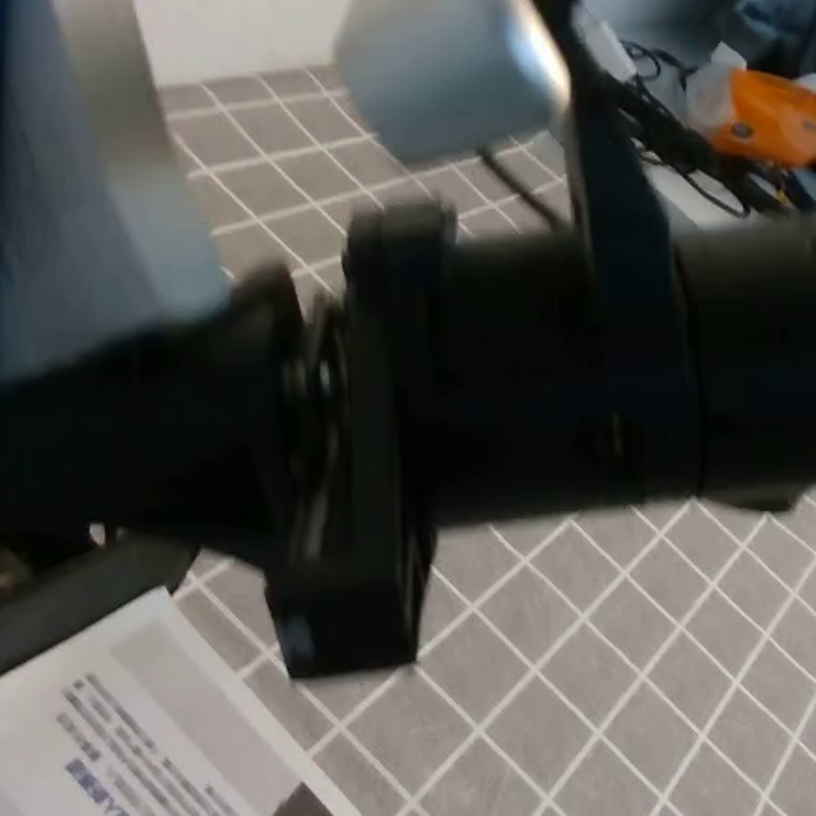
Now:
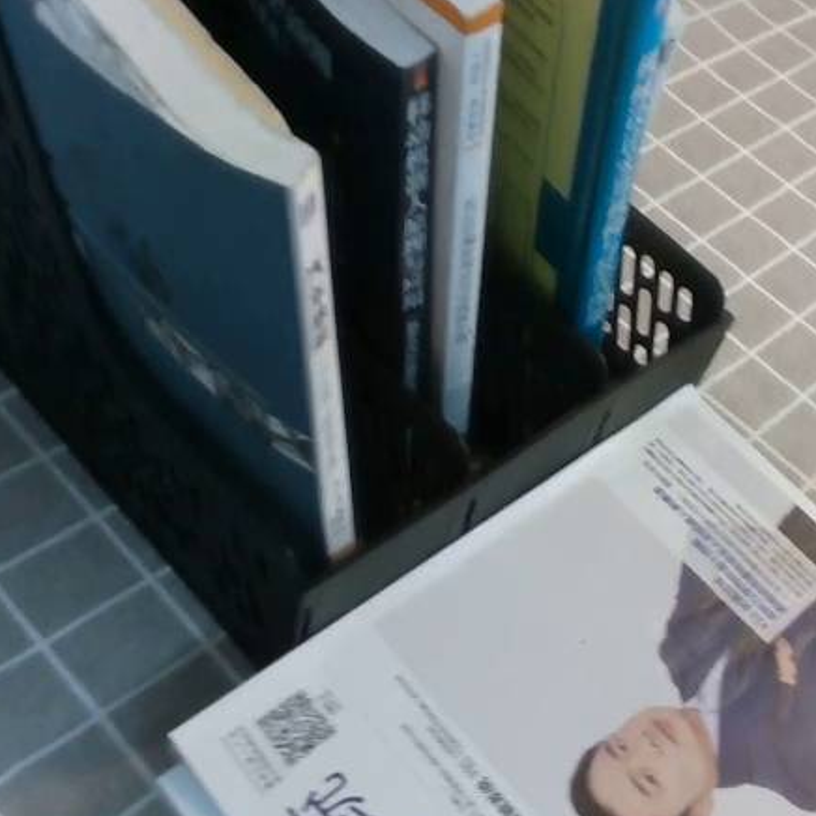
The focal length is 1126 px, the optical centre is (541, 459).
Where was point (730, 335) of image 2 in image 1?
hidden
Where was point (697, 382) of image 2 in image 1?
[175, 586]
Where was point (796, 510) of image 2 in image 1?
[300, 789]
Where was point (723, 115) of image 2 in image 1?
[280, 222]
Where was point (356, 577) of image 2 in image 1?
out of view
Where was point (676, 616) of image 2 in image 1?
out of view
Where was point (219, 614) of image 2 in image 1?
out of view
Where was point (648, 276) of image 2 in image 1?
hidden
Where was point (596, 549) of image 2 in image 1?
out of view
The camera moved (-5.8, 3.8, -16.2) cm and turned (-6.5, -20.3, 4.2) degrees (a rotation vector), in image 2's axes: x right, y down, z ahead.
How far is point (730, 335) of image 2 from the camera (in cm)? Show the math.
Match in image 1: hidden, so can't triangulate
Estimated depth ≈ 64.9 cm
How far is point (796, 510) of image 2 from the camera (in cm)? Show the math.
Match in image 1: (300, 789)
Lens distortion: small
Corrected for the turn = (300, 789) rotated by (6.5, 20.3, -4.2) degrees = (724, 653)
Disparity in y = 653 − 510 = 143 px
Pixels from centre = 653 − 459 = 194 px
Depth = (focal length × move down − pixels from centre × move ahead) ÷ disparity = (1126 × 3.8 − 194 × (-16.2)) ÷ 143 = (4278.8 − (-3142.8)) ÷ 143 = 7421.6 ÷ 143 = 51.9 cm
